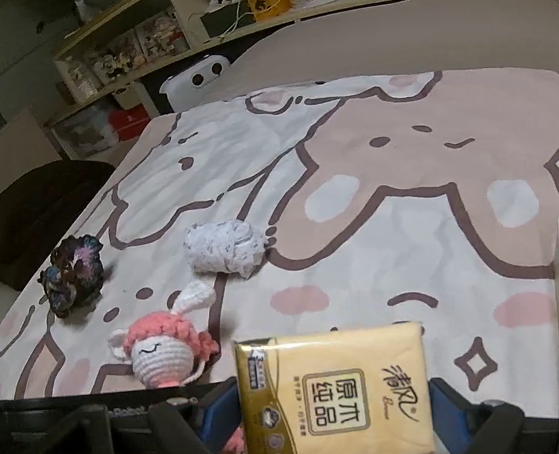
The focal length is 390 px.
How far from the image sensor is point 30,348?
0.368 metres

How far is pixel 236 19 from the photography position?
1124 mm

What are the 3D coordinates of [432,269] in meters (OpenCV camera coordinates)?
(0.111, 0.029, 0.269)

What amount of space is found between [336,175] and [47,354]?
1.177 ft

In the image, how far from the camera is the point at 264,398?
11.7 centimetres

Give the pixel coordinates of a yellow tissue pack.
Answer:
(336,404)

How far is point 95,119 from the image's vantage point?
5.178 feet

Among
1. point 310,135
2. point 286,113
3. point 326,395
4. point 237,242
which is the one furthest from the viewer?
point 286,113

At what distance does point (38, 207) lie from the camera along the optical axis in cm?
105.4

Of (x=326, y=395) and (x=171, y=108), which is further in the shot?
(x=171, y=108)

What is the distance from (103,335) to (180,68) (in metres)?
1.144

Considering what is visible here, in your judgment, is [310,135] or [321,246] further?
[310,135]

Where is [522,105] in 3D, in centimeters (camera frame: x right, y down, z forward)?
(25.9, -14.6, 36.2)

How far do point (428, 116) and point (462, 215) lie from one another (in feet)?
0.566

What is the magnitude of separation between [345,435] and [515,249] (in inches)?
8.39

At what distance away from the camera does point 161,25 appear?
1.253m

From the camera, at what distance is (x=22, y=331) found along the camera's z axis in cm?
39.7

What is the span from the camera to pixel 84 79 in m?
1.467
